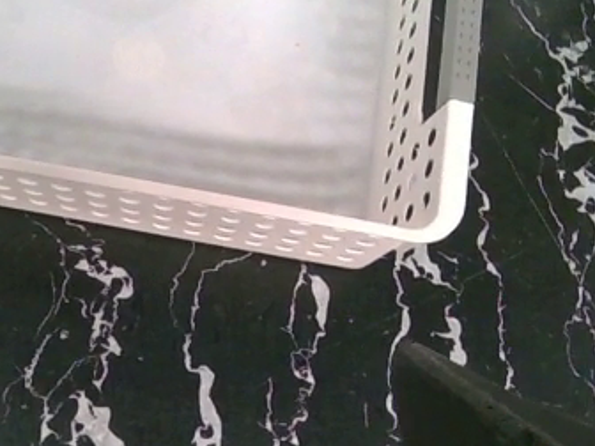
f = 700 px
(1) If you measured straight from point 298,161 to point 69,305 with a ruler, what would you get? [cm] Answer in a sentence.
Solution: Measured in 3D, the distance from point 298,161 to point 69,305 is 13.9 cm.
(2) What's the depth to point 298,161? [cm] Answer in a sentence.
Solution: In this image, the depth of point 298,161 is roughly 37.1 cm.
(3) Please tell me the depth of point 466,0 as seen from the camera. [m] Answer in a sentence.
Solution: From the lens, point 466,0 is about 0.323 m away.
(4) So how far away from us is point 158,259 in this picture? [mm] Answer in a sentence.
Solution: The range from the camera to point 158,259 is 343 mm.
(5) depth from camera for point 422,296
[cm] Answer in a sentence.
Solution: Point 422,296 has a depth from the camera of 36.7 cm.
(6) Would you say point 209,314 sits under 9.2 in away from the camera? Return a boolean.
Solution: False
